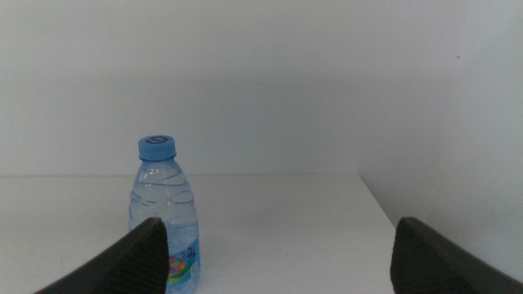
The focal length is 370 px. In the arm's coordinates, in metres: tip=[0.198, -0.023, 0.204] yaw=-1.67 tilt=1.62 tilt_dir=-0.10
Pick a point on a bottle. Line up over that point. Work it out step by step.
Bottle: pixel (162, 199)
Going straight down, the gripper lands: below the picture
Error right in the picture ≈ -0.092 m
Error up in the picture ≈ 0.191 m
Picture right, in the arm's axes = (cos(yaw), sin(yaw)) = (cos(-1.67), sin(-1.67)) = (-0.099, -0.995)
Picture up, in the arm's axes = (-sin(yaw), cos(yaw)) = (0.995, -0.099)
Move = error right × picture right + error up × picture up = -0.092 × (-0.099, -0.995) + 0.191 × (0.995, -0.099) = (0.199, 0.073) m
Goal = tip + move = (0.198, -0.023) + (0.199, 0.073) = (0.397, 0.050) m
Distance to move = √(0.199² + 0.073²) = 0.212 m
Lined up to begin with (within 0.02 m)? 0.212 ≥ 0.02, so no
